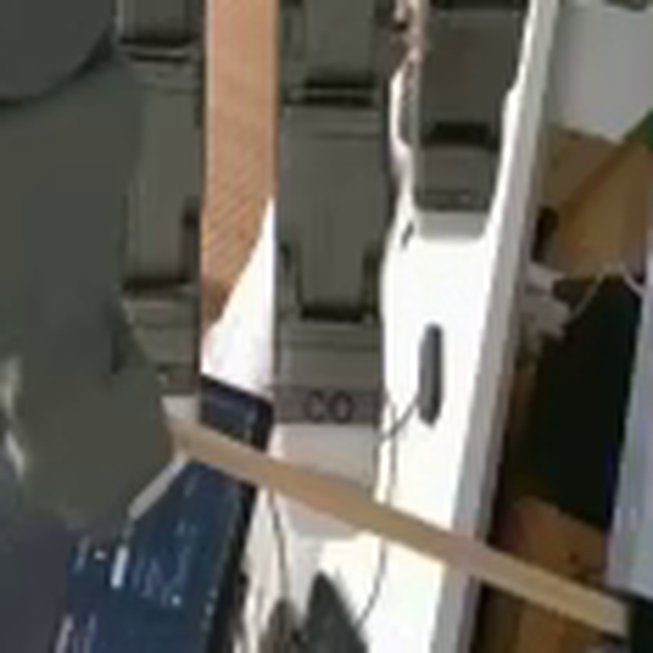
Seen from the camera, the point at (x=220, y=58) lies at a depth of 254 cm.
In the comparison between the point at (x=415, y=287) and the point at (x=650, y=36), the closer to the camera is the point at (x=650, y=36).
Seen from the camera, the point at (x=611, y=64) lies at a depth of 65 cm.
The image puts the point at (x=566, y=147) at a depth of 214 cm.
